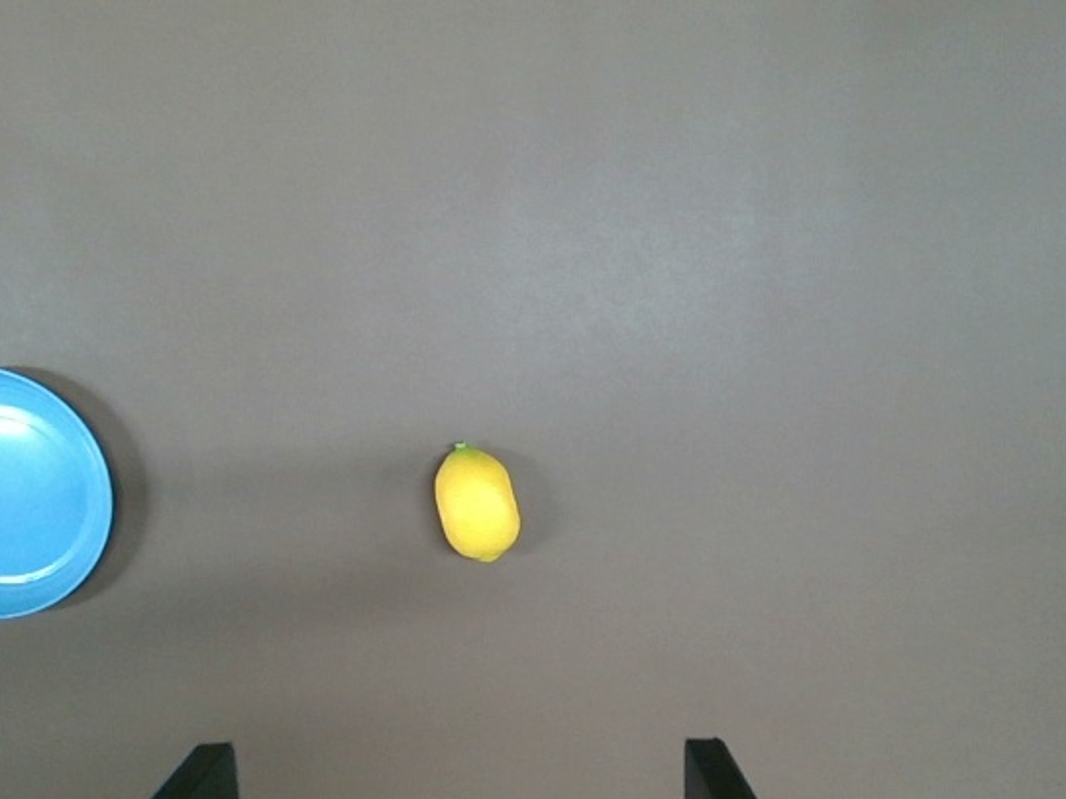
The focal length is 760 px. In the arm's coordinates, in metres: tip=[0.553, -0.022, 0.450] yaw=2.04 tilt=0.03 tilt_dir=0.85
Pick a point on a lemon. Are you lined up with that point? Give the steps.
Lemon: pixel (476, 499)
Spot straight below the gripper: (487, 479)
Offset right in the image ≈ -0.008 m
Offset up in the image ≈ -0.014 m
Image right, in the arm's axes = (cos(yaw), sin(yaw)) = (cos(2.04), sin(2.04)) = (-0.452, 0.892)
Image up, in the arm's axes = (-sin(yaw), cos(yaw)) = (-0.892, -0.452)
Move = offset right × image right + offset up × image up = -0.008 × (-0.452, 0.892) + (-0.014) × (-0.892, -0.452) = (0.016, -0.001) m
New position = tip + move = (0.553, -0.022) + (0.016, -0.001) = (0.569, -0.023) m
Distance to move = √(0.016² + (-0.001)²) = 0.016 m
Lined up (within 0.02 m)? 0.016 < 0.02, so yes
